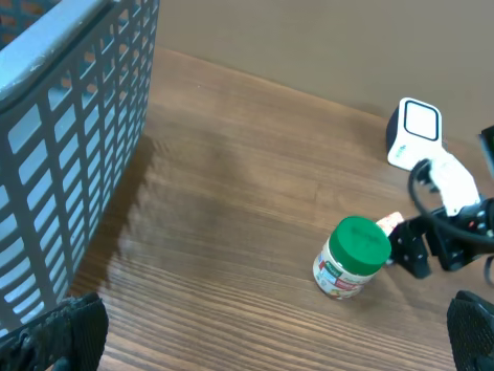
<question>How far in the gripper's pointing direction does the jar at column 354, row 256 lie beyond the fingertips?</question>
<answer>about 22.3 cm</answer>
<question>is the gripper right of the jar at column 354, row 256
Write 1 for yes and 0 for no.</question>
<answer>0</answer>
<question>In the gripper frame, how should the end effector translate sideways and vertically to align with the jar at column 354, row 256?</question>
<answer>7.8 cm right, then 15.1 cm down</answer>
